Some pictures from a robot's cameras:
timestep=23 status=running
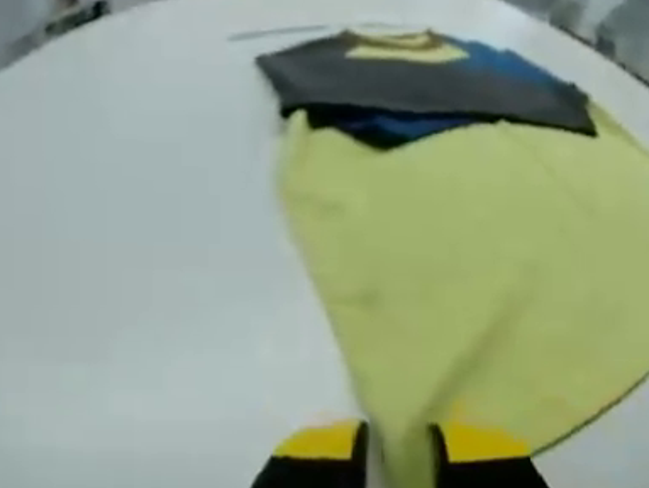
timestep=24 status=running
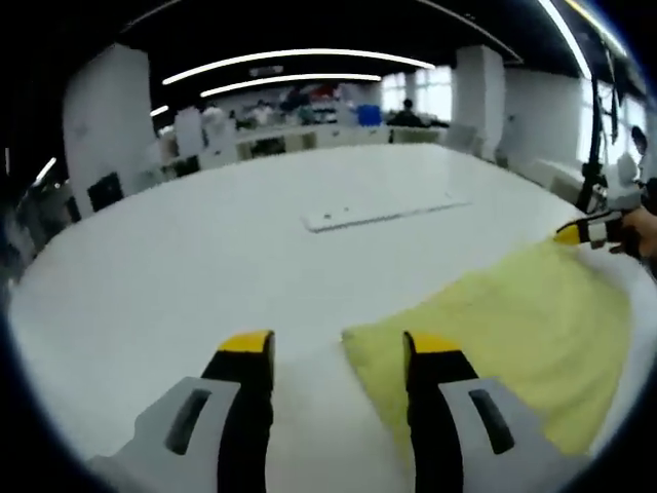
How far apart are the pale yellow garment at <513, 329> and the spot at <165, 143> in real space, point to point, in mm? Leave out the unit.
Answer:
2491
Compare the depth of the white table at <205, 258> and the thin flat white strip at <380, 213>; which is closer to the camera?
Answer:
white table
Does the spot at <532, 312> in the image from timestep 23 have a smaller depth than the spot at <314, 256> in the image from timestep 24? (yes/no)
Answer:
Yes
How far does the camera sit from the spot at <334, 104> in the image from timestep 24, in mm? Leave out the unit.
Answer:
5147
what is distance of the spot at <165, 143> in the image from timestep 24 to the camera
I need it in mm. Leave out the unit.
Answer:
1483
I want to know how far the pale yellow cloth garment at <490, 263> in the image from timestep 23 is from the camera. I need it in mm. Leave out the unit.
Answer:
160
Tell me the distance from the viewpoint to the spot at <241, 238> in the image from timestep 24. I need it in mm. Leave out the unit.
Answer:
264
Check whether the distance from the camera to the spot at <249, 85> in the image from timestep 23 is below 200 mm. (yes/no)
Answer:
No
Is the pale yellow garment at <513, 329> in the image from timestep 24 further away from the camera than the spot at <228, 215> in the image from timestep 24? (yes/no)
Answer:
No
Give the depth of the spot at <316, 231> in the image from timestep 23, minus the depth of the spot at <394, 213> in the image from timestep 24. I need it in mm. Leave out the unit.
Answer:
-125
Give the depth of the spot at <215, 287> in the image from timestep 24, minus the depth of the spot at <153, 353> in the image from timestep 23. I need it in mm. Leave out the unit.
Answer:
54
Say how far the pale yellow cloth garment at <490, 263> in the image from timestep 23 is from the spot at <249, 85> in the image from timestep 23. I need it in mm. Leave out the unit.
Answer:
246
